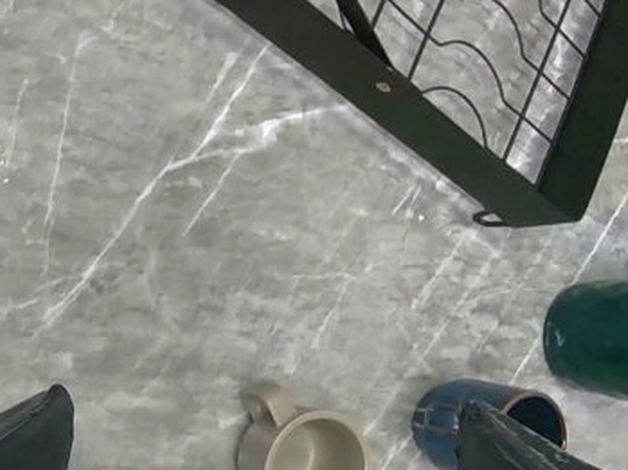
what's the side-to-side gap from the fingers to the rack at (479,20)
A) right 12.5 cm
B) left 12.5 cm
A)
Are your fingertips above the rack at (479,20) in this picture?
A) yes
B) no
B)
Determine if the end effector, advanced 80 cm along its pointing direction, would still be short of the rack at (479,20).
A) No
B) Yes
A)
